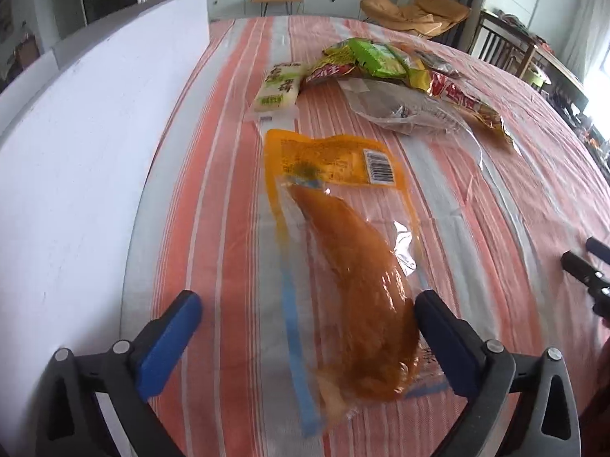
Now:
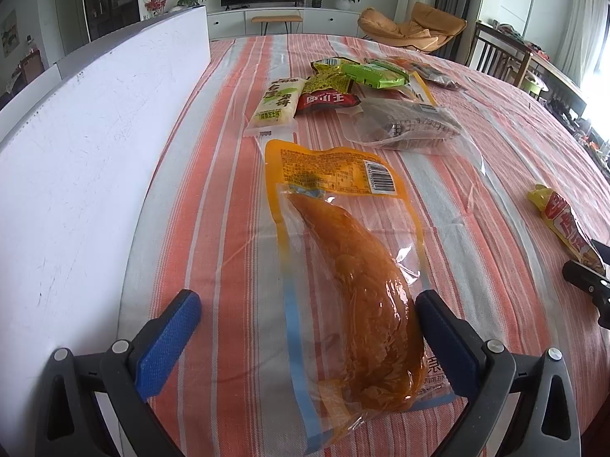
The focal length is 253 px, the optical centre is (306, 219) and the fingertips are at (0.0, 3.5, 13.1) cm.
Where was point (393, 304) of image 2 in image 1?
[389, 296]
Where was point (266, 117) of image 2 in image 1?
[267, 102]
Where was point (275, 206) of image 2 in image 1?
[274, 197]
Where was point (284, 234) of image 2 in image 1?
[283, 224]
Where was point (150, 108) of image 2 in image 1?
[150, 91]
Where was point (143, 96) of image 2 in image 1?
[143, 80]
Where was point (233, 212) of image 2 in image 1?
[234, 199]
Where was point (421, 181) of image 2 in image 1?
[421, 170]
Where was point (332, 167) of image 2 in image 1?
[332, 156]
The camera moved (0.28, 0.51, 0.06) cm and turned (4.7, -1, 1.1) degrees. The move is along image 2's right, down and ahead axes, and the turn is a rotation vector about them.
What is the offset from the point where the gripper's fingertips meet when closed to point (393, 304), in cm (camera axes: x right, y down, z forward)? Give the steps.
Match in image 1: (389, 296)
Lens distortion: small
Corrected for the turn = (389, 296) rotated by (-4.7, 1, -1.1) degrees = (398, 318)
Shift in y = 318 - 304 = 14 px
Pixels from centre = 318 - 219 = 99 px
Depth = (focal length × move down - pixels from centre × move ahead) / shift = (253 × 0.51 - 99 × 0.06) / 14 = (129.03 - 5.94) / 14 = 123.09 / 14 = 8.8 cm
Right of the camera ≈ 3.3 cm
Down from the camera ≈ 3.2 cm
From the fingertips = (right, down, depth) - fingertips = (3.3, 3.2, 8.8) - (0.0, 3.5, 13.1) = (3.3, -0.3, -4.3) cm
Between the fingers? maybe
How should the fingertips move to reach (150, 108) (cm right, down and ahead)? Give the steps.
Match in image 1: (150, 91)
Lens distortion: too large to triangulate
Estimated depth ≈ 15.1 cm
Right of the camera ≈ -11.8 cm
Down from the camera ≈ -8.4 cm
From the fingertips = (right, down, depth) - fingertips = (-11.8, -8.4, 15.1) - (0.0, 3.5, 13.1) = (-11.8, -11.9, 2.0) cm
Between the fingers? no
